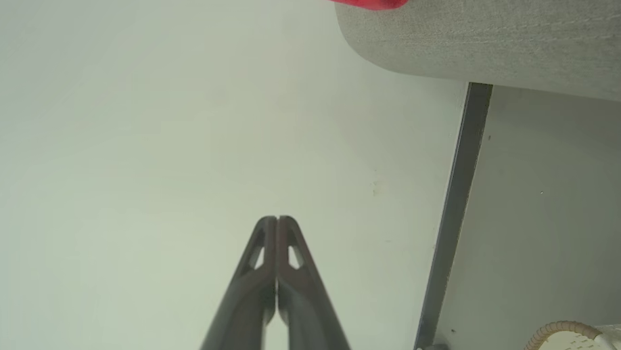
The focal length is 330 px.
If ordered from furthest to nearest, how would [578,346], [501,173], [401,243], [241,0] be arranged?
[401,243] > [501,173] > [241,0] > [578,346]

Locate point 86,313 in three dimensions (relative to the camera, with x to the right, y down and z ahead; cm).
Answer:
(-47.1, 28.8, 63.3)

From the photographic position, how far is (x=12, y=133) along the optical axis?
1.639 ft

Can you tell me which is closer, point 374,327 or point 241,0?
point 241,0

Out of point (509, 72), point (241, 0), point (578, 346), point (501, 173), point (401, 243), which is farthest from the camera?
point (401, 243)

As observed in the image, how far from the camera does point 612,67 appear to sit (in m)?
0.164

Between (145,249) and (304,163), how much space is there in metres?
0.355

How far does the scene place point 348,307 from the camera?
774mm

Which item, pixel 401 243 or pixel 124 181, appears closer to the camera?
pixel 124 181

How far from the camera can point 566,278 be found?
19.80 inches

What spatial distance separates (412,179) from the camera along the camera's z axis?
683 mm

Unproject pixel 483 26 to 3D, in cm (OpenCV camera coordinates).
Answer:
(10.3, -8.8, 21.2)

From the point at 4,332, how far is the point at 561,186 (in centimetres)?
107.2

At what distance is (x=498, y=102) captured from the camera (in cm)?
63.6

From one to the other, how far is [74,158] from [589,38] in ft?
2.114

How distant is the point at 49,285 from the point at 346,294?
626 millimetres

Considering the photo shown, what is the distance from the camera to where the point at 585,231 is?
0.478 m

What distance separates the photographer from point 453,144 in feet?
2.216

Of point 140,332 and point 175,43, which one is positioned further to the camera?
point 140,332

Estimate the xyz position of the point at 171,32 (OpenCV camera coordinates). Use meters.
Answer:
(-0.208, -0.212, 0.512)

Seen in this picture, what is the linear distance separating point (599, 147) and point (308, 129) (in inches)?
16.59

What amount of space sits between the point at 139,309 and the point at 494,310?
74.1 cm

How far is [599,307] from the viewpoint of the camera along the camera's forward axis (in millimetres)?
453
